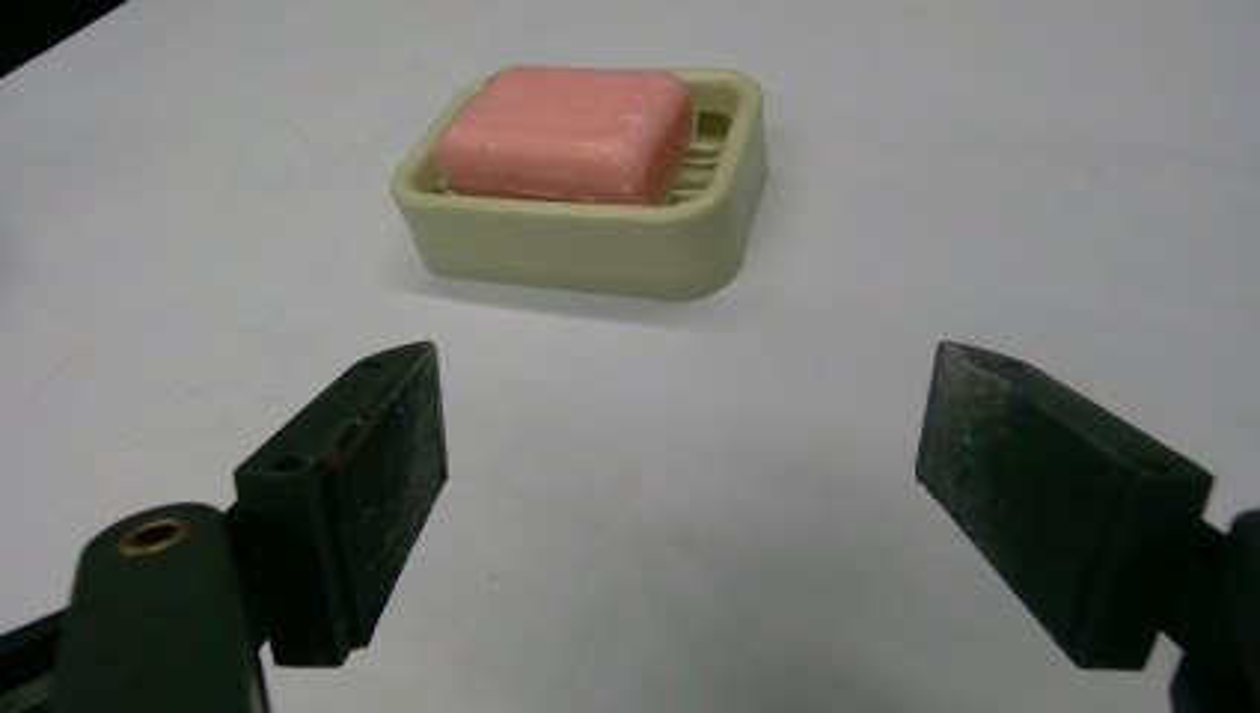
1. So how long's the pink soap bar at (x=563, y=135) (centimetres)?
about 8.2cm
